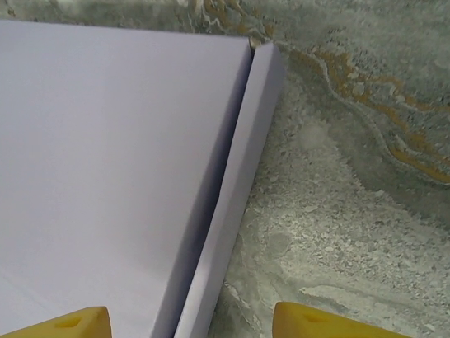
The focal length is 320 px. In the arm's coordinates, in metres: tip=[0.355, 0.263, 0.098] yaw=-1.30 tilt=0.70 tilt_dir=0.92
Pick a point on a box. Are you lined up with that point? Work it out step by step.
Box: at (88, 148)
Going straight down, the gripper lands at: (262, 280)
Error right in the image ≈ -0.066 m
Error up in the image ≈ 0.065 m
Image right, in the arm's axes = (cos(yaw), sin(yaw)) = (cos(-1.30), sin(-1.30)) = (0.267, -0.964)
Image up, in the arm's axes = (-sin(yaw), cos(yaw)) = (0.964, 0.267)
Move = error right × image right + error up × image up = -0.066 × (0.267, -0.964) + 0.065 × (0.964, 0.267) = (0.045, 0.081) m
Goal = tip + move = (0.355, 0.263) + (0.045, 0.081) = (0.400, 0.344) m
Distance to move = √(0.045² + 0.081²) = 0.093 m
Lined up (within 0.02 m)? 0.093 ≥ 0.02, so no
